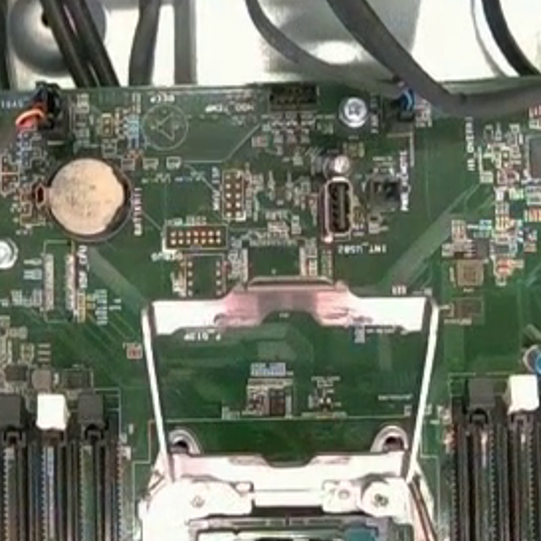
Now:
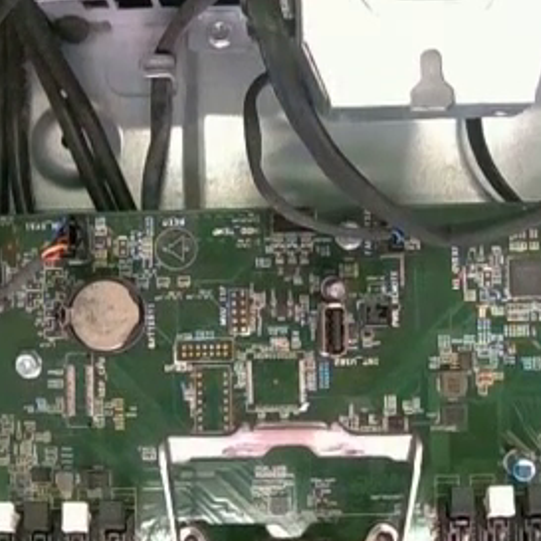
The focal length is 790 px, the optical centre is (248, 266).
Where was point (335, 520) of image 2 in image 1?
[339, 422]
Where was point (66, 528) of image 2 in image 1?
[42, 423]
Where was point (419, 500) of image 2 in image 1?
[430, 401]
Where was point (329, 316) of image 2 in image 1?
[333, 192]
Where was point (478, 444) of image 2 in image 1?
[496, 339]
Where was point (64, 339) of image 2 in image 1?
[42, 225]
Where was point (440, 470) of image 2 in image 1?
[454, 368]
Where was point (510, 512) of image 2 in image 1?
[533, 404]
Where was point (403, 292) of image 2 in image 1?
[413, 173]
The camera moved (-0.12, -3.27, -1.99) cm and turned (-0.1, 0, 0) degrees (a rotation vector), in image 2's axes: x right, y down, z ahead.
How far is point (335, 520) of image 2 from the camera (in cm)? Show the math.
In image 1: (339, 422)
Lens distortion: small
Without the rotation = (339, 422) rotated by (0.1, 0, 0) degrees = (339, 421)
Shift in y = 421 - 520 = -99 px
Pixels from centre = 421 - 266 = 155 px
Depth = (focal length * move down - pixels from centre * move ahead) / shift = (790 * (-3.27) - 155 * (-1.99)) / (-99) = (-2583.3 - (-308.45)) / (-99) = -2274.85 / (-99) = 23.0 cm
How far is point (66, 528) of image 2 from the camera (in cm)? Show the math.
In image 1: (42, 423)
Lens distortion: small
Without the rotation = (42, 423) rotated by (0.1, 0, 0) degrees = (42, 422)
Shift in y = 422 - 528 = -106 px
Pixels from centre = 422 - 266 = 156 px
Depth = (focal length * move down - pixels from centre * move ahead) / shift = (790 * (-3.27) - 156 * (-1.99)) / (-106) = (-2583.3 - (-310.44)) / (-106) = -2272.86 / (-106) = 21.4 cm
